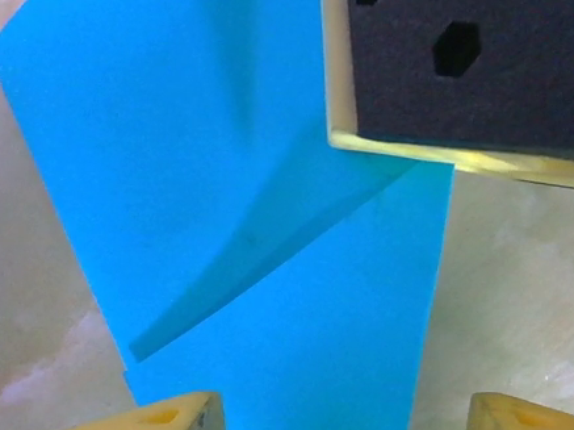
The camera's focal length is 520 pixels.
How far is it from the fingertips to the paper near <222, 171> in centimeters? 6.0 centimetres
